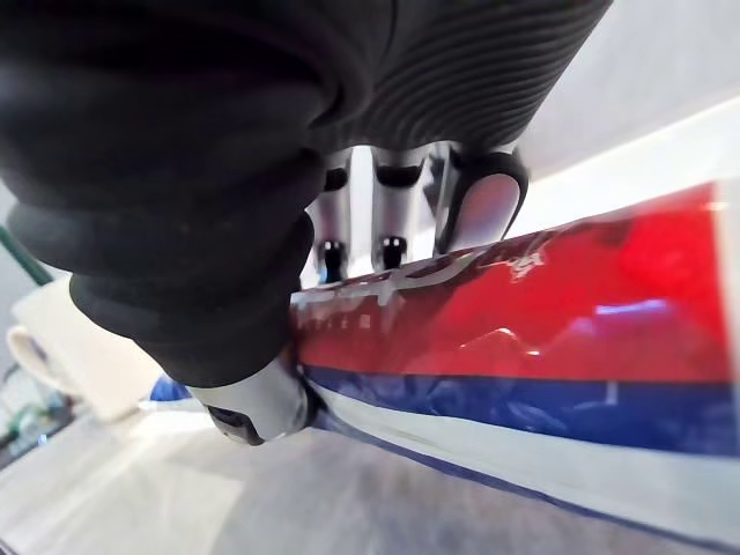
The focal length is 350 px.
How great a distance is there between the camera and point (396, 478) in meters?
0.099

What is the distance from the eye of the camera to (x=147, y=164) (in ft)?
0.144

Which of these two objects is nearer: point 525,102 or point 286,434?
point 525,102

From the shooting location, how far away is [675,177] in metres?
0.284

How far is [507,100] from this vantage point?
0.072 metres

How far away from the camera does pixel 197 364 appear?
0.074 m

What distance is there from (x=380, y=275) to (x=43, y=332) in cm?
33.3

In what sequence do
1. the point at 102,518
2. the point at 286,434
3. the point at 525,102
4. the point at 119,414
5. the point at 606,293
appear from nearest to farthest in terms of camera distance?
the point at 606,293 < the point at 525,102 < the point at 286,434 < the point at 102,518 < the point at 119,414

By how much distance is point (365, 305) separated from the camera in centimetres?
8.5

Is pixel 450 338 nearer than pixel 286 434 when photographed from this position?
Yes

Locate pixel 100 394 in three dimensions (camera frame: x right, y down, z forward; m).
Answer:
(-0.226, 0.088, 0.307)

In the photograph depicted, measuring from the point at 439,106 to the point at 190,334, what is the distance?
0.221 ft

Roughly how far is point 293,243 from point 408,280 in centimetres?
2.8

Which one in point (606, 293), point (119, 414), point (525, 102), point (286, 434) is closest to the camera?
point (606, 293)

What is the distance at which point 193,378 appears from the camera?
0.078 m

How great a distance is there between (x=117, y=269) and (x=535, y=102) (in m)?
0.089

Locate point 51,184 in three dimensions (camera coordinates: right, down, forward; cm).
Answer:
(-4.0, -1.4, 4.6)

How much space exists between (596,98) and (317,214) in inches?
16.46

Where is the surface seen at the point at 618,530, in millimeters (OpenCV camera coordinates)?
(44, 40, 60)

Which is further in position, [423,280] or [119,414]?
[119,414]

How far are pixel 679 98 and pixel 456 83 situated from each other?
0.448m

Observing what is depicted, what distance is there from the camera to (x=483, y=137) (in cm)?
8.6

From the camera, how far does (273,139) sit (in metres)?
0.051
